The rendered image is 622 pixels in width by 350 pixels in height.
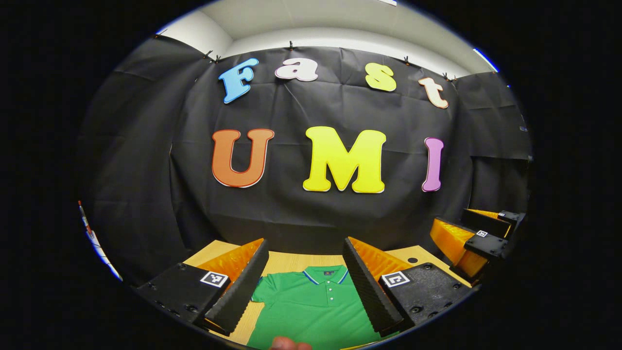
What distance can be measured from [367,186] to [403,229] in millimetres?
318

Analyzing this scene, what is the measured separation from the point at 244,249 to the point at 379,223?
621 mm

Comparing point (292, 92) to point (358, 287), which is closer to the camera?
point (358, 287)

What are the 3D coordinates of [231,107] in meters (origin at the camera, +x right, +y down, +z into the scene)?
(-0.389, -0.399, 0.630)

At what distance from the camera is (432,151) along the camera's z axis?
0.57m

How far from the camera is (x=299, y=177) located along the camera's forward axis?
613mm

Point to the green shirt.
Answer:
(311,306)

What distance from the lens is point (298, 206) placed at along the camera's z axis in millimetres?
608

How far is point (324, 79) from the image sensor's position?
0.62 meters

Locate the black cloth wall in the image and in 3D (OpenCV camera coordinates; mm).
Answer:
[316, 208], at (28, 138, 604)

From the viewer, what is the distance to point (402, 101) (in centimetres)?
59.2

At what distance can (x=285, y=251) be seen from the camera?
622mm

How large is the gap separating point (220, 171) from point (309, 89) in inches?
23.19

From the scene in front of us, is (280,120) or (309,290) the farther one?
(280,120)

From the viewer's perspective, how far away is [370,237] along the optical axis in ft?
1.99

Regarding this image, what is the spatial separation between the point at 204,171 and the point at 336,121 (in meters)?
0.65

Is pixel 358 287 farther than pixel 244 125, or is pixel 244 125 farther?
pixel 244 125

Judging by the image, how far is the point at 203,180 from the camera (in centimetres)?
60.9

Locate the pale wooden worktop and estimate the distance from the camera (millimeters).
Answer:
(286, 262), 540 millimeters

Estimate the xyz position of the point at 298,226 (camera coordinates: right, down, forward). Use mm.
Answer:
(-47, 224, 609)
